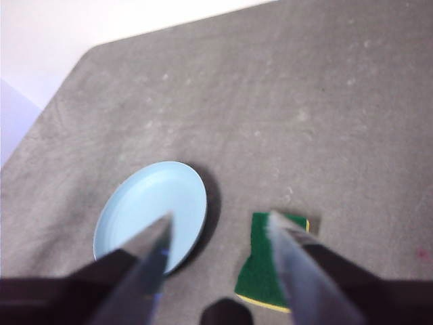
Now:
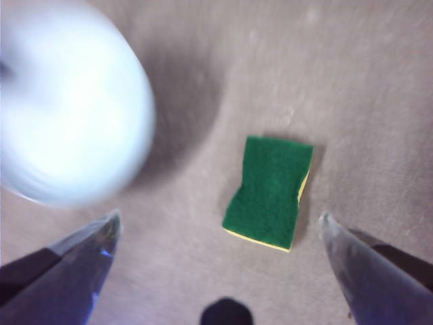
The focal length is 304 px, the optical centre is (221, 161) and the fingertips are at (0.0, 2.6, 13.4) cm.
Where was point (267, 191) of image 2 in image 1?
[271, 258]
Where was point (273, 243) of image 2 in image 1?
[277, 304]
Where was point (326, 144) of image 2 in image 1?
[321, 216]
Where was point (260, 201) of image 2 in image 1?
[265, 267]
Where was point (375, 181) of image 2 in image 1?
[365, 246]
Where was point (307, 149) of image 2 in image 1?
[302, 220]
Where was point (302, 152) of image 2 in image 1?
[298, 222]
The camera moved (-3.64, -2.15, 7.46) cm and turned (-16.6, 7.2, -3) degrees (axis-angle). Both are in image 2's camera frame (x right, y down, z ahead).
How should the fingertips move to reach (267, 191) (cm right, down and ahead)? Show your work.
In image 1: (271, 258)
Lens distortion: small
Corrected for the turn = (271, 258) rotated by (16.6, -7.2, 3) degrees = (228, 168)
Shift in x = 228 − 267 = -39 px
Pixels from centre = 228 − 221 = 7 px
Depth = (focal length × move right − pixels from centre × move ahead) / shift = (304 × (-3.64) − 7 × 7.46) / (-39) = (-1106.56 − 52.22) / (-39) = -1158.78 / (-39) = 29.7 cm
Right of the camera = (x − centre x) × depth / focal length = (267 − 221) × 29.7 / 304 = 4.5 cm
Down from the camera = (y − centre y) × depth / focal length = (191 − 161) × 29.7 / 304 = 2.9 cm
From the fingertips = (right, down, depth) − fingertips = (4.5, 2.9, 29.7) − (0.0, 2.6, 13.4) = (4.5, 0.3, 16.3) cm
Would the fingertips close on that exact spot? no
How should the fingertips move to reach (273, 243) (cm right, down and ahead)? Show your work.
In image 1: (277, 304)
Lens distortion: small
Corrected for the turn = (277, 304) rotated by (16.6, -7.2, 3) degrees = (230, 207)
Shift in x = 230 − 273 = -43 px
Pixels from centre = 230 − 221 = 9 px
Depth = (focal length × move right − pixels from centre × move ahead) / shift = (304 × (-3.64) − 9 × 7.46) / (-43) = (-1106.56 − 67.14) / (-43) = -1173.7 / (-43) = 27.3 cm
Right of the camera = (x − centre x) × depth / focal length = (273 − 221) × 27.3 / 304 = 4.7 cm
Down from the camera = (y − centre y) × depth / focal length = (243 − 161) × 27.3 / 304 = 7.4 cm
From the fingertips = (right, down, depth) − fingertips = (4.7, 7.4, 27.3) − (0.0, 2.6, 13.4) = (4.7, 4.8, 13.9) cm
Would the fingertips close on that exact spot? no
